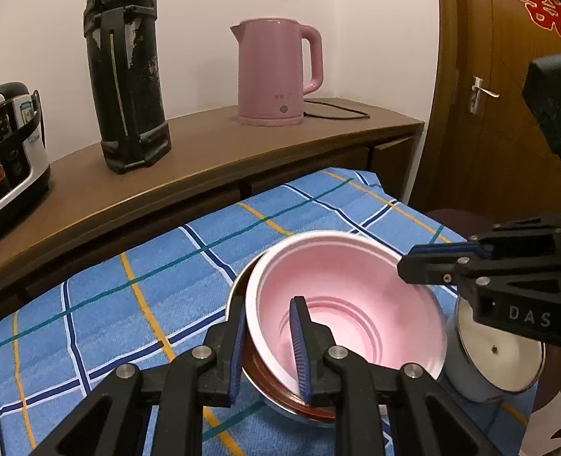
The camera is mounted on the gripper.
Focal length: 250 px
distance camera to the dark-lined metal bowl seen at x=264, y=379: 3.9 inches.
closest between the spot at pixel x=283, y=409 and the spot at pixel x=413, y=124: The spot at pixel x=283, y=409.
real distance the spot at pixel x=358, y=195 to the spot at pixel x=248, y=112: 11.1 inches.
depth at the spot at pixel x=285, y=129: 17.8 inches.
